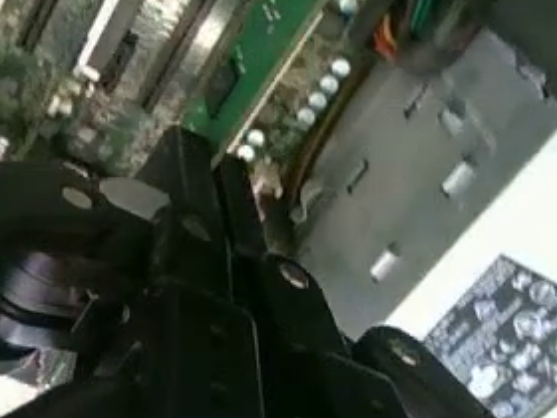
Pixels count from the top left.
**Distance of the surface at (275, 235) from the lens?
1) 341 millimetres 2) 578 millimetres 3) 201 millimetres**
1

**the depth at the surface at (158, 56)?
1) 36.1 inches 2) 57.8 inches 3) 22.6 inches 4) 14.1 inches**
4

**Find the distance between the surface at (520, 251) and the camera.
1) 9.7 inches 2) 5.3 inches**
1

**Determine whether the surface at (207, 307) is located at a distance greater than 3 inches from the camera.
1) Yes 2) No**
1

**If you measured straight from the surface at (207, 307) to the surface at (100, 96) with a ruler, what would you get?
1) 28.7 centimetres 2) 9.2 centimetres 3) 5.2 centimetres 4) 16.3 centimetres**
1

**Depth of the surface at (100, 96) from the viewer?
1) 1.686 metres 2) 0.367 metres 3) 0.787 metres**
2

